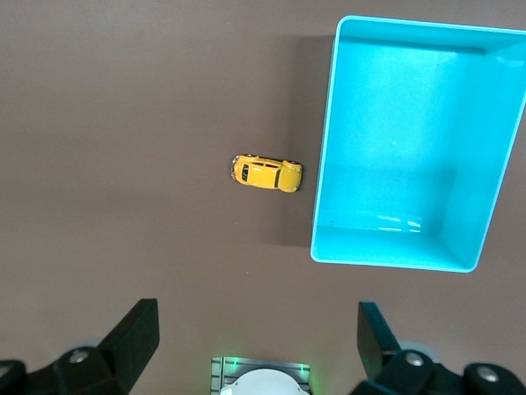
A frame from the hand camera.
How far is the fingertip position from the yellow beetle car @ [265, 172] in inches?
Answer: 14.2 in
